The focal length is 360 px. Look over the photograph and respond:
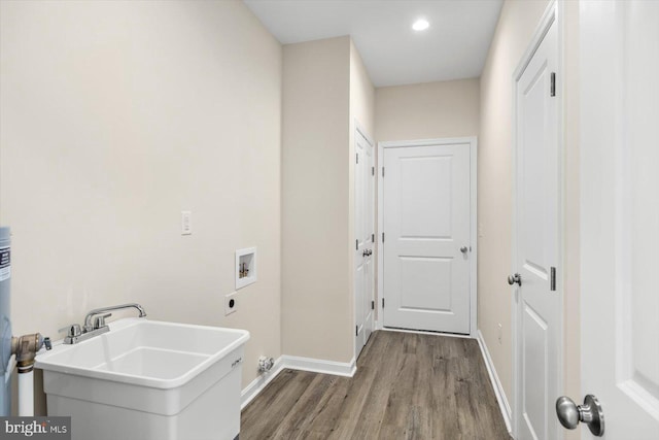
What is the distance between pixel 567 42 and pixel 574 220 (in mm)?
629

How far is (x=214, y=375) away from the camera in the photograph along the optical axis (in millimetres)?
1183

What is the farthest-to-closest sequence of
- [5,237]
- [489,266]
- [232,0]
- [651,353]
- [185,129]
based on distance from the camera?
[489,266] → [232,0] → [185,129] → [5,237] → [651,353]

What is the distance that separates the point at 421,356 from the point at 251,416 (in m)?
1.70

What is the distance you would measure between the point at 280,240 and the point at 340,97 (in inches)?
50.6

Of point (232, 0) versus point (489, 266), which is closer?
point (232, 0)

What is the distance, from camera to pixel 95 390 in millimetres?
1063

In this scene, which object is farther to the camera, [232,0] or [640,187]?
[232,0]

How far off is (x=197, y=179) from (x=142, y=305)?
71cm

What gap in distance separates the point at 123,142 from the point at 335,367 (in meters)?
2.30

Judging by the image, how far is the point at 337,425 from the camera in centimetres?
222

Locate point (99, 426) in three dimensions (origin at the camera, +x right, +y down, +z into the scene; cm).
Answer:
(-68, 61, 106)

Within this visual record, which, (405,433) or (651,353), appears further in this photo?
(405,433)

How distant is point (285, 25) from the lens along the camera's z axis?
2750 mm

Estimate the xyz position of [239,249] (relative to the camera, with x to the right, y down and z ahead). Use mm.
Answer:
(-605, 201, 2404)

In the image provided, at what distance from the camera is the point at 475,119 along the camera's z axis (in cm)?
385

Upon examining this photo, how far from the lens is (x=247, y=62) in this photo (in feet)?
8.21

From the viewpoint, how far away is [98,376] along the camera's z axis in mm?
1045

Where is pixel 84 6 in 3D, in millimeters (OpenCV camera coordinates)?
(-909, -793, 1331)

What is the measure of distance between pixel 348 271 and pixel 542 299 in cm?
158

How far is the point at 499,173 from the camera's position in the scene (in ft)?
8.29

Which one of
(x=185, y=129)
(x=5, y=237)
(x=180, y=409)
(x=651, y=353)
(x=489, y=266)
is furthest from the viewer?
(x=489, y=266)

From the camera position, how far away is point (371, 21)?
2711 millimetres
